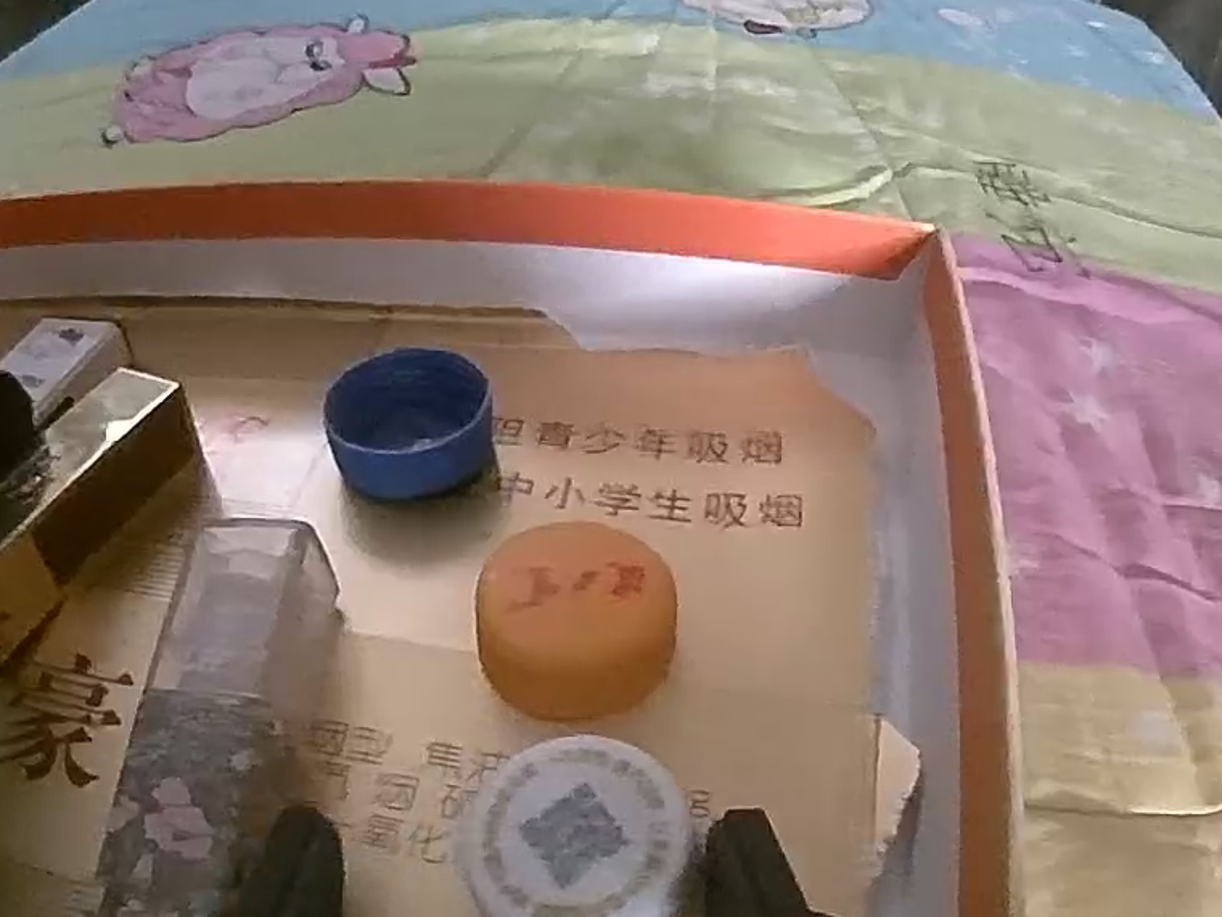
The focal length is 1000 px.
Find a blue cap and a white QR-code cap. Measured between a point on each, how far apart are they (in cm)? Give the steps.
Blue cap: at (409, 415), depth: about 17.5 cm
White QR-code cap: at (579, 837), depth: about 12.0 cm
Offset across the image: about 6.7 cm
Depth offset = 17.5 - 12.0 = 5.5 cm
Total distance = sqrt(offset across the image^2 + depth offset^2) = sqrt(6.7^2 + 5.5^2) = 8.7 cm
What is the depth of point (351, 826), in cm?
13.6
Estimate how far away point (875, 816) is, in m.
0.130
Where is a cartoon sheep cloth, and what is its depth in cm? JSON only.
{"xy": [248, 74], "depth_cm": 31.5}
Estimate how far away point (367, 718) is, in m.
0.146
